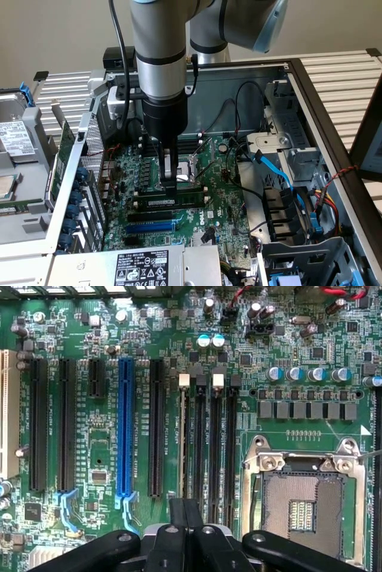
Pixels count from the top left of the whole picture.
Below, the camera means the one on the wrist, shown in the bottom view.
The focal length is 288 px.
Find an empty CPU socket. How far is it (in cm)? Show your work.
Position in the image: (304, 503)
Edge pixels: (243, 495), (364, 501)
Span in pixels = sqrt((364 - 243)^2 + (501 - 495)^2) = 121 px
Physical span: about 7.7 cm
Depth = focal length * physical span / span in pixels = 288 * 7.7 / 121 = 18.3 cm
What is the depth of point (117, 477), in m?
0.19
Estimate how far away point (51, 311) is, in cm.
20.0
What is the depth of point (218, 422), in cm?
18.9
